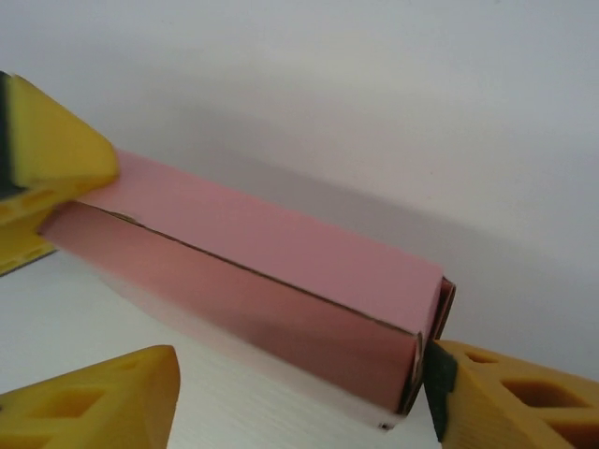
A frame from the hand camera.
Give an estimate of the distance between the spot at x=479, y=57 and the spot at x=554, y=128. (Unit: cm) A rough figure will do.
8cm
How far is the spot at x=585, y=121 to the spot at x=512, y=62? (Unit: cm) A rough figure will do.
7cm
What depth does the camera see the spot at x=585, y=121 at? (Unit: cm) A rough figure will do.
24cm
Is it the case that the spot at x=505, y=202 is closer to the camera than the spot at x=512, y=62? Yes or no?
yes
